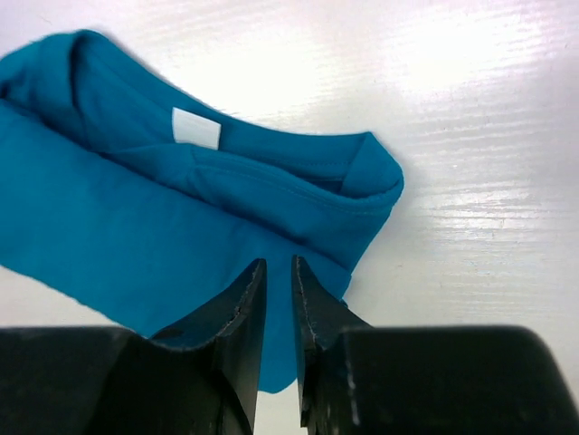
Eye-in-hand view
depth from camera for the surface at 174,60
(A) 0.182 meters
(B) 0.113 meters
Answer: (A) 0.182 meters
what depth is the teal cloth @ 136,227 at
(A) 0.180 meters
(B) 0.439 meters
(C) 0.686 meters
(D) 0.281 meters
Answer: (A) 0.180 meters
Please tell me whether the surface at 137,352 or the surface at 504,133 is farther from the camera.
(A) the surface at 504,133
(B) the surface at 137,352
Answer: (A) the surface at 504,133
dist the teal cloth @ 136,227 to the surface at 435,40?
(A) 0.165 meters
(B) 0.085 meters
(C) 0.321 meters
(D) 0.622 meters
Answer: (A) 0.165 meters
what depth is the surface at 298,30 at
(A) 0.166 meters
(B) 0.361 meters
(C) 0.788 meters
Answer: (A) 0.166 meters
The surface at 248,303 and the surface at 435,40: how much farther off is the second one?
(A) 0.038 meters
(B) 0.060 meters
Answer: (B) 0.060 meters
